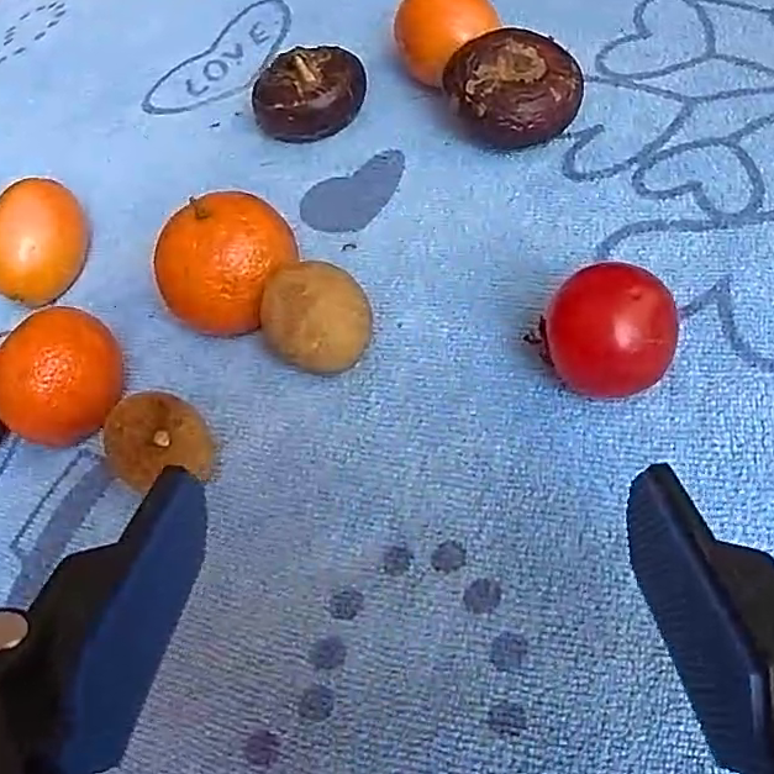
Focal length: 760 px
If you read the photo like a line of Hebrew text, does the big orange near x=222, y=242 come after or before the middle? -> after
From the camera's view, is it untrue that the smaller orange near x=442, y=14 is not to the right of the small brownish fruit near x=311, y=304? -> yes
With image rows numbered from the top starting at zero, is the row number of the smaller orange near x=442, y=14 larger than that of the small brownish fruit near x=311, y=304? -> no
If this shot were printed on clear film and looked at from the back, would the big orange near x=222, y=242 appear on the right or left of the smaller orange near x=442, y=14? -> right
